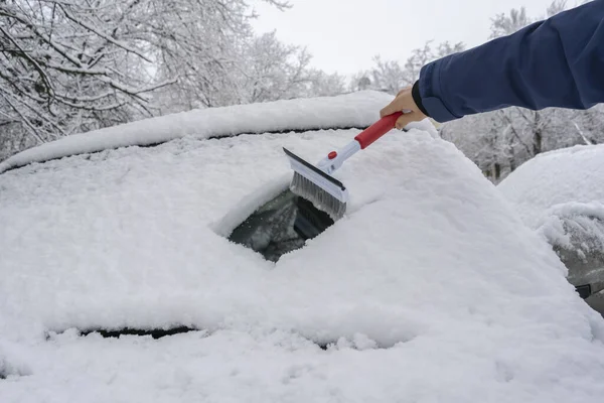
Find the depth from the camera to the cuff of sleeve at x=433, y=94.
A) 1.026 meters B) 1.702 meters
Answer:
A
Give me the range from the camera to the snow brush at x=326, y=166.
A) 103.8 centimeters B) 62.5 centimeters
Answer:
A
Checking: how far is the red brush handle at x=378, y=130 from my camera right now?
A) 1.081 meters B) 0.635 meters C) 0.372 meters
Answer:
A
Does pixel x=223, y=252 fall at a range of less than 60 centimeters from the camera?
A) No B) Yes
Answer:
A
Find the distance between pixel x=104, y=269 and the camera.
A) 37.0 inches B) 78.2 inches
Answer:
A
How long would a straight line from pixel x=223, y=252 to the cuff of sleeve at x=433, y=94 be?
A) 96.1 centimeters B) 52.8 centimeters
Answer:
B
